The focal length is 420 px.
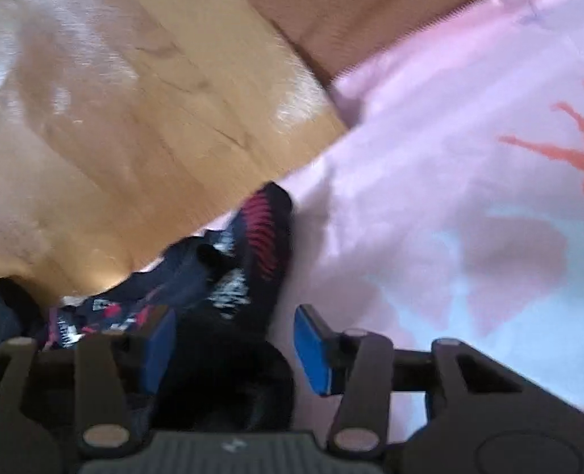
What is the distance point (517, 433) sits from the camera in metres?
0.06

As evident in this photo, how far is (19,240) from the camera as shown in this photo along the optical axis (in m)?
0.51

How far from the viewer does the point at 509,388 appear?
7.5 cm

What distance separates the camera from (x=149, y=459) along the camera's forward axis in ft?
0.17

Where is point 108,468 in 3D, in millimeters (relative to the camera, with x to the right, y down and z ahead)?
(-24, 32, 48)

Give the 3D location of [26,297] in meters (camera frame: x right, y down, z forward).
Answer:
(-0.412, 0.098, 0.567)

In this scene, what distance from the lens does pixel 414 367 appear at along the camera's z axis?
9.2 centimetres

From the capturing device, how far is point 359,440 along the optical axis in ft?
0.19

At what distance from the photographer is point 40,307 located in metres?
0.58

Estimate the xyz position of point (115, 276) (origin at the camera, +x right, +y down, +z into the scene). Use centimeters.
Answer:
(-23.8, 5.5, 53.9)

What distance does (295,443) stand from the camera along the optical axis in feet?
0.19

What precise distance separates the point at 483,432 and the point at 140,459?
0.173ft

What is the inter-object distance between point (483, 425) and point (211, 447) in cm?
4.4

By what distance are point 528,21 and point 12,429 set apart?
474mm

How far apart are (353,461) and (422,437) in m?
0.01

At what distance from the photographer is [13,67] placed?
0.38 metres

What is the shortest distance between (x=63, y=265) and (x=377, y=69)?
0.47 m
